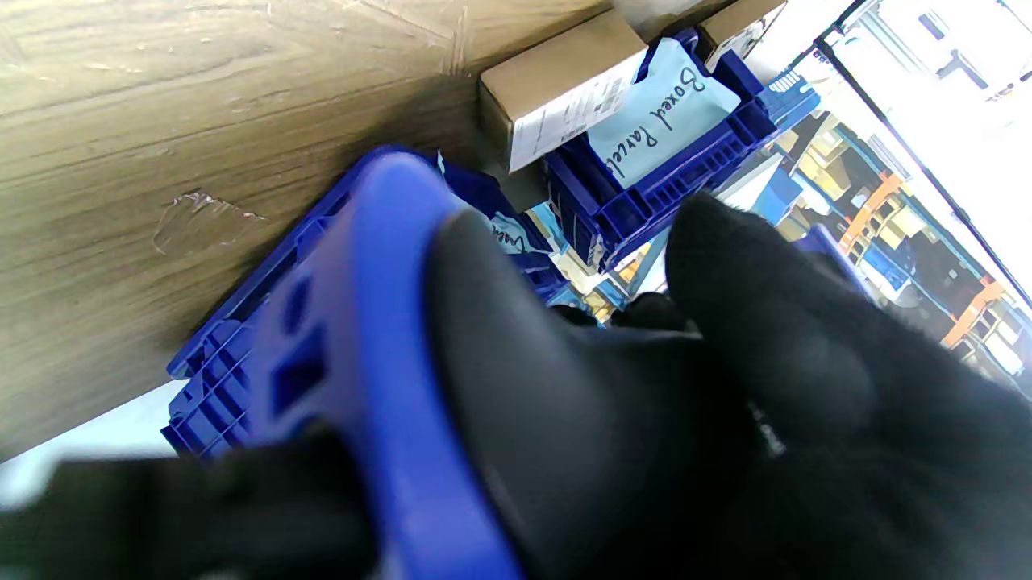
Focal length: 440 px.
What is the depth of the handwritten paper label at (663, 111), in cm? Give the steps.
Physical size ≈ 12.7 cm
Opposite edges: (610, 171), (699, 72)
Apparent size = √((699 - 610)² + (171 - 72)²) = 133 px
Depth = focal length · physical size / apparent size = 440 · 12.7 / 133 = 42.0 cm
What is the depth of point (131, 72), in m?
0.171
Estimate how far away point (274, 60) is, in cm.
20.5
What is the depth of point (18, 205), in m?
0.187
